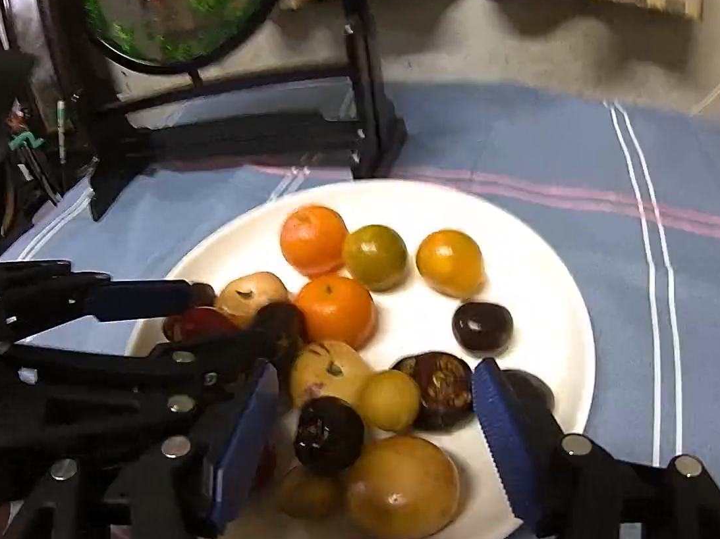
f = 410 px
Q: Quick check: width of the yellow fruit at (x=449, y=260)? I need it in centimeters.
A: Around 4.1 cm, I'd say.
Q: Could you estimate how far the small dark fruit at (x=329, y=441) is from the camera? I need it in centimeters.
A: Somewhere near 14.6 cm.
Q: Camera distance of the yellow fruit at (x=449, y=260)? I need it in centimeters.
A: Depth: 22.3 cm.
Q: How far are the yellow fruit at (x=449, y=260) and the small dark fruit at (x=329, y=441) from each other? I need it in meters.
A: My estimate is 0.120 m.
